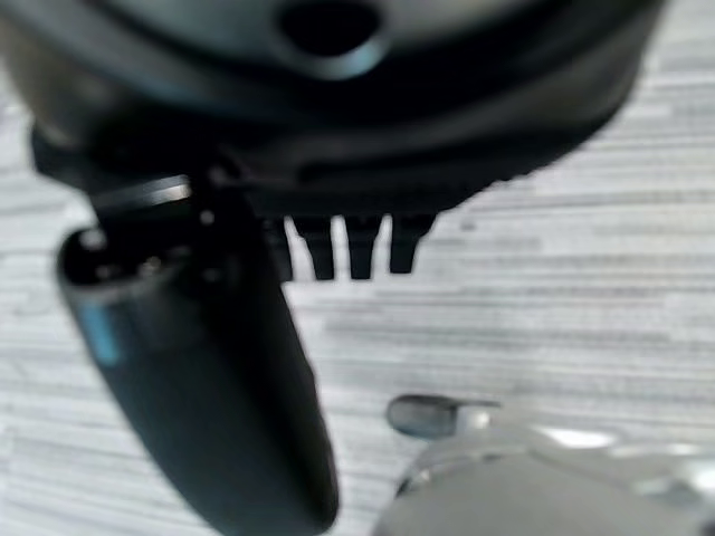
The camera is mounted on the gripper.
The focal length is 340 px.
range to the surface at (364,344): 61.1 centimetres
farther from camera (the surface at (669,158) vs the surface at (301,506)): the surface at (669,158)
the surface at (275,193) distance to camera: 6.8 centimetres
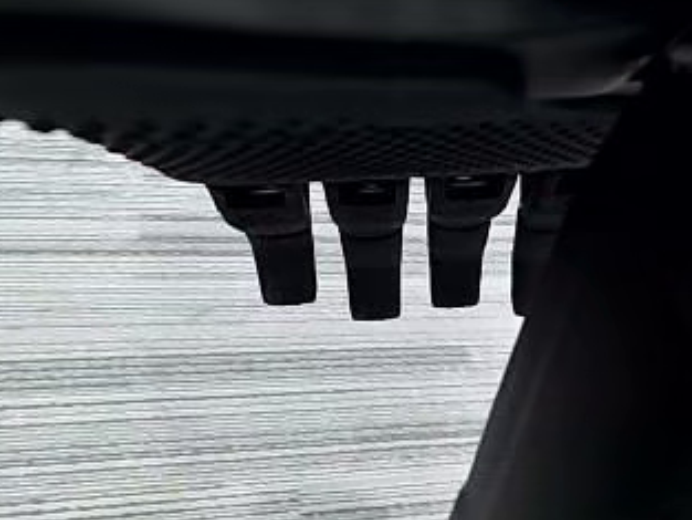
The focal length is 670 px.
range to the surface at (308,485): 62.5 centimetres
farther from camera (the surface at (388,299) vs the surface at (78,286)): the surface at (78,286)
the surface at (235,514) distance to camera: 61.3 centimetres
